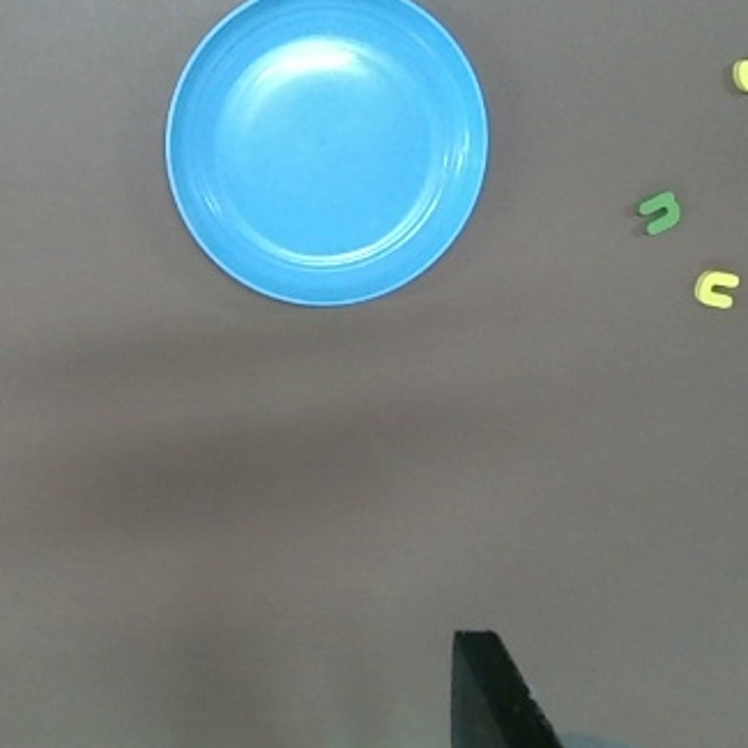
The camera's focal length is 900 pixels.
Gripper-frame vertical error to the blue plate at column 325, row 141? 135 millimetres up
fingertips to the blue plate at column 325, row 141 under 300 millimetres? nope
